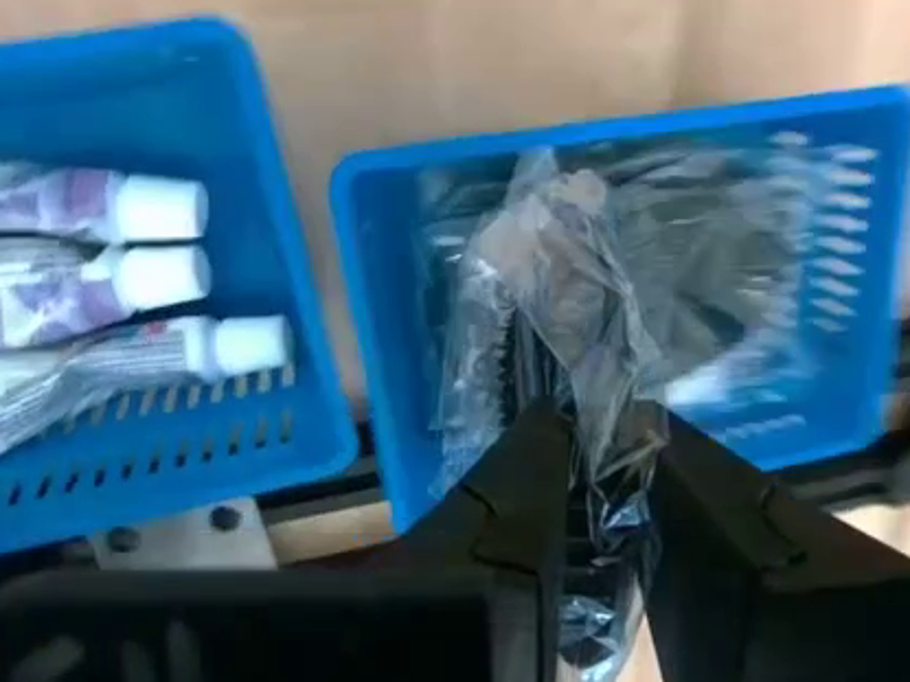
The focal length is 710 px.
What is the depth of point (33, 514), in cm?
18.7
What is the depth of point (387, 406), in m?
0.194
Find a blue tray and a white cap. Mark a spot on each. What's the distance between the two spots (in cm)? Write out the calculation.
Blue tray: at (137, 99), depth ≈ 19.7 cm
White cap: at (161, 207), depth ≈ 19.6 cm
Difference in the image plane ≈ 3.1 cm
Depth difference = 19.7 - 19.6 = 0.1 cm
Total distance = √(difference in the image plane² + depth difference²) = √(3.1² + 0.1²) = 3.1 cm
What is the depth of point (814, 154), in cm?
20.9
